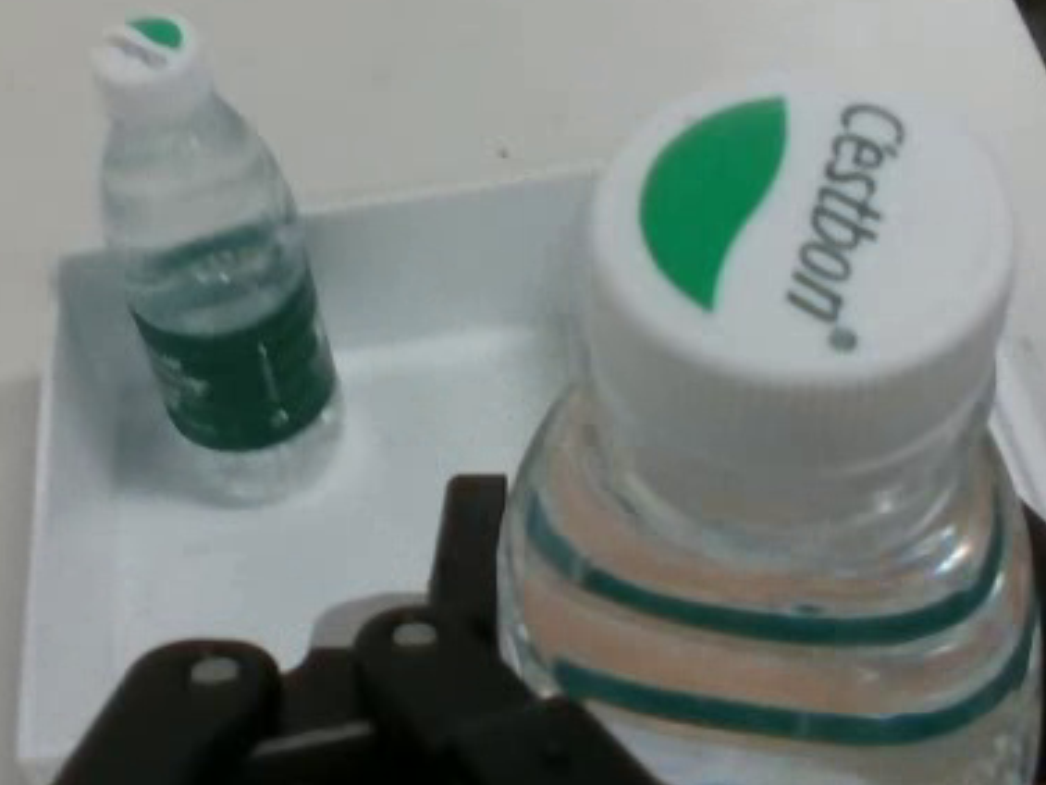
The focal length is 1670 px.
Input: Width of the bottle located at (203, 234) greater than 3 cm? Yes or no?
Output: Yes.
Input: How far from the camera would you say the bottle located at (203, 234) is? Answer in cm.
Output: 49.5
